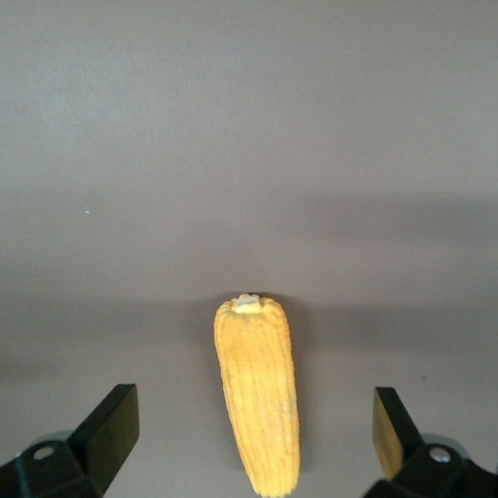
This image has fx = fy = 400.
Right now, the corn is 4.1 inches from the gripper tips.
